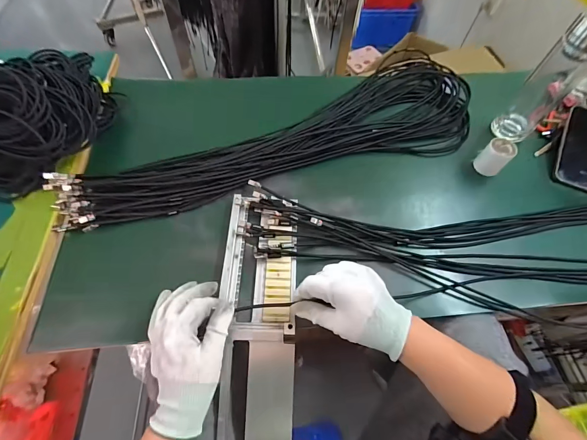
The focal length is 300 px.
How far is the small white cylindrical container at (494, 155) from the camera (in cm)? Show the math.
Opposite edges: (510, 141), (478, 173)
Physical size ≈ 7.9 cm
Apparent size = √((510 - 478)² + (173 - 141)²) = 45 px
Depth = focal length · physical size / apparent size = 300 · 7.9 / 45 = 52.7 cm
